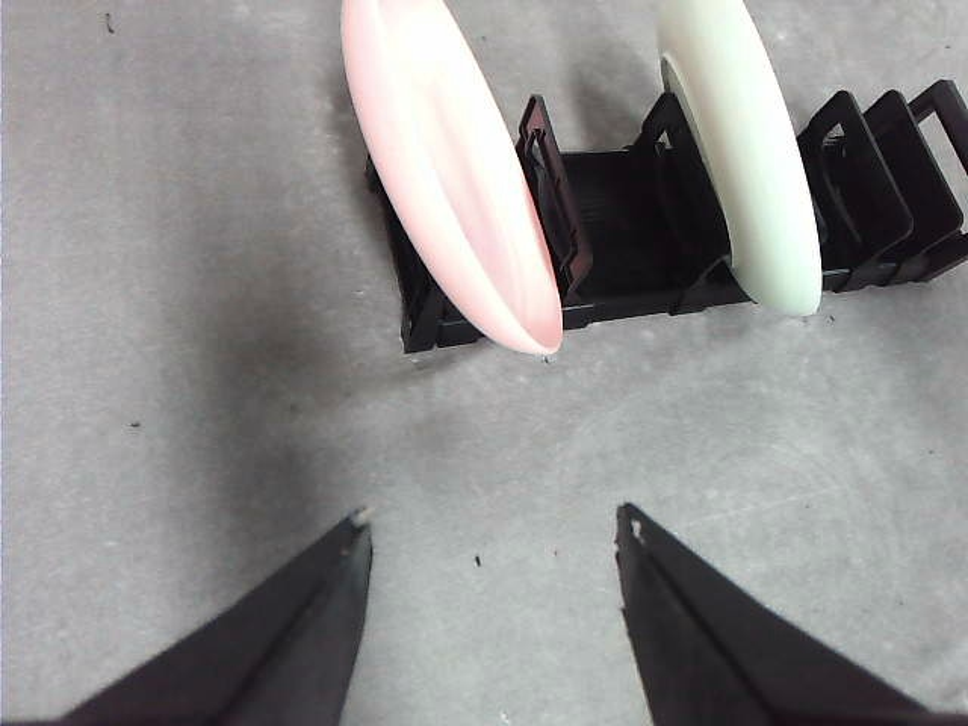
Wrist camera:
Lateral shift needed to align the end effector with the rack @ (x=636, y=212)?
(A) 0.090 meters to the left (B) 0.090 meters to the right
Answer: B
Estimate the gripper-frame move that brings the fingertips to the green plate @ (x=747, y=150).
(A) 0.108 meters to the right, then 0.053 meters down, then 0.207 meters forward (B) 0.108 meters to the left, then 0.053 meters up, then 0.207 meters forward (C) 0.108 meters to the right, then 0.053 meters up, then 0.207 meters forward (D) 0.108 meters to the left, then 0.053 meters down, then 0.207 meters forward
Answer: C
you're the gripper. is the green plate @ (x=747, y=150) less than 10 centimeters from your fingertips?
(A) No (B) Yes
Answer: A
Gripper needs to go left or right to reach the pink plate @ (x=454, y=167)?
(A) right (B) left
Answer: B
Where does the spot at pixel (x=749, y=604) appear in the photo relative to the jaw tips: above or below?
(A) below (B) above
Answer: A
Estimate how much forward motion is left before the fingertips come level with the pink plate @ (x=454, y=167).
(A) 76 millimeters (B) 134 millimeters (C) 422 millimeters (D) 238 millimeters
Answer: D
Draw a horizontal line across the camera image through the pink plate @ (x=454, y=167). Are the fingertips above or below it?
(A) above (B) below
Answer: B
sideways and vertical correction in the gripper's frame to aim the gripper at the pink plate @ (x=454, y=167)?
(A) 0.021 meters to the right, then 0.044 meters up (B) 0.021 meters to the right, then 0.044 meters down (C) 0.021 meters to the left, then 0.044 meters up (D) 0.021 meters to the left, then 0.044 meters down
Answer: C
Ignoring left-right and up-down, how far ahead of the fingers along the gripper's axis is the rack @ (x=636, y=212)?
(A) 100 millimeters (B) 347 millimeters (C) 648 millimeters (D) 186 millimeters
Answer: B
